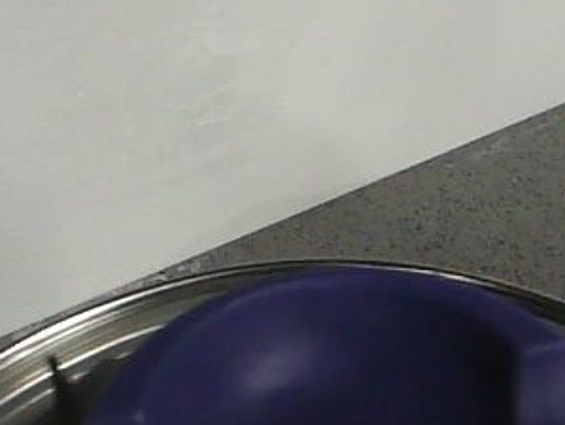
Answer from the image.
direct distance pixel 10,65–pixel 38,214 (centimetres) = 6.9
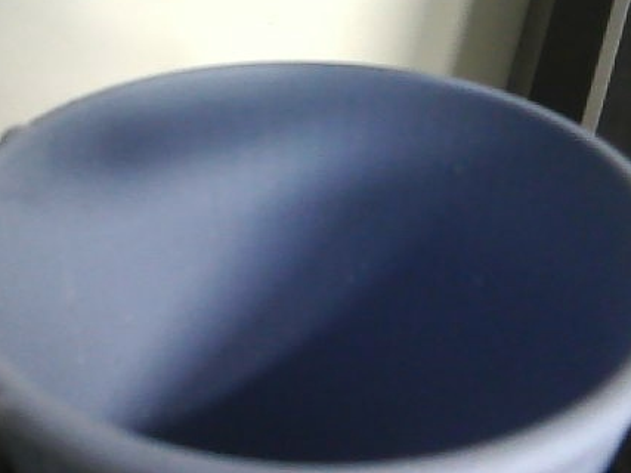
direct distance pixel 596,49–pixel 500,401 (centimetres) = 19.6
